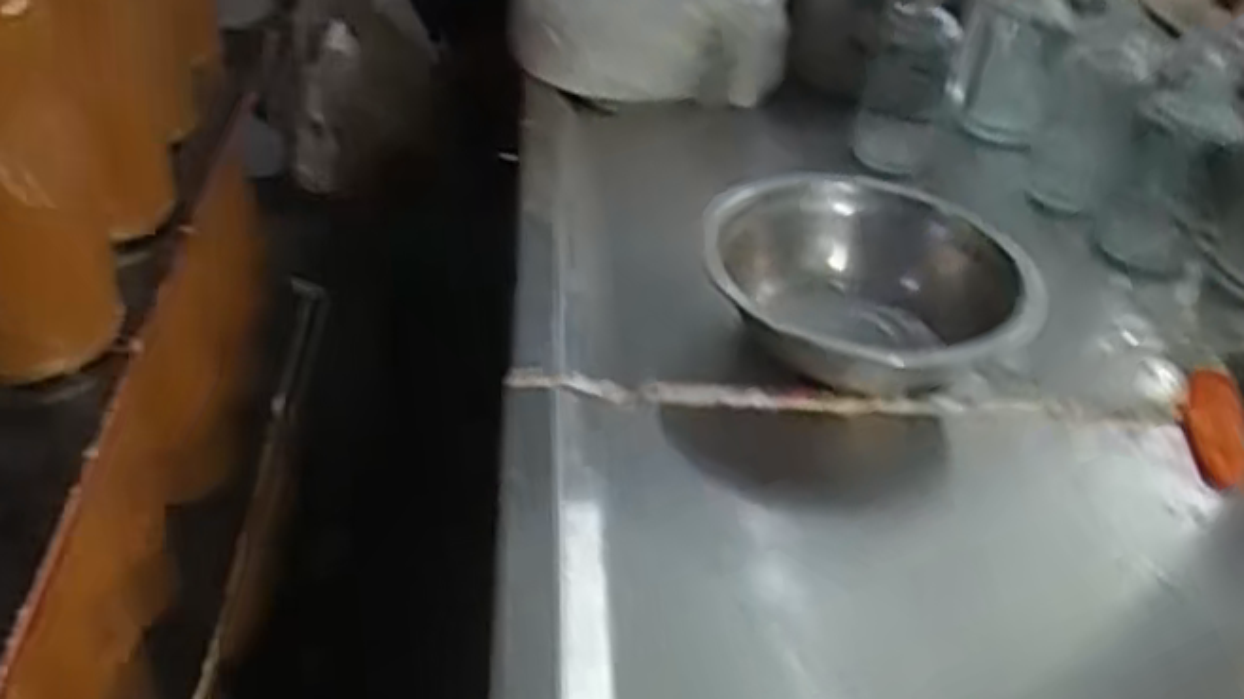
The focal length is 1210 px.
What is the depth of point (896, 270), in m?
0.587
